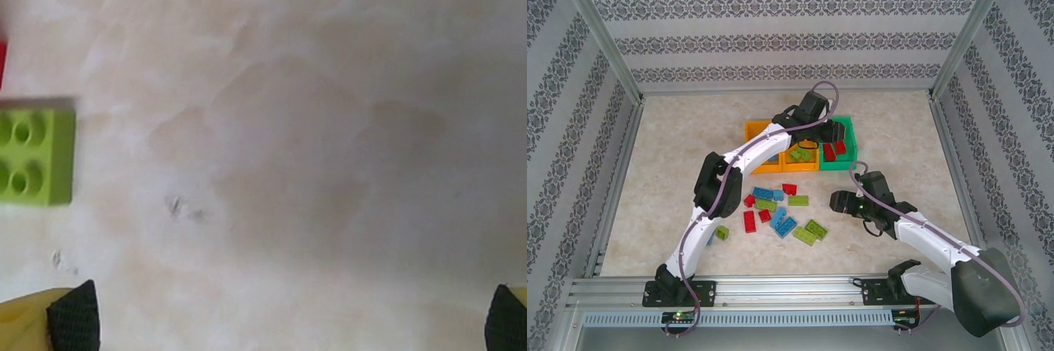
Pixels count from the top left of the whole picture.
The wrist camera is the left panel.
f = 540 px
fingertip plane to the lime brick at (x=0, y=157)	89 millimetres
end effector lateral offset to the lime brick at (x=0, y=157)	98 millimetres left
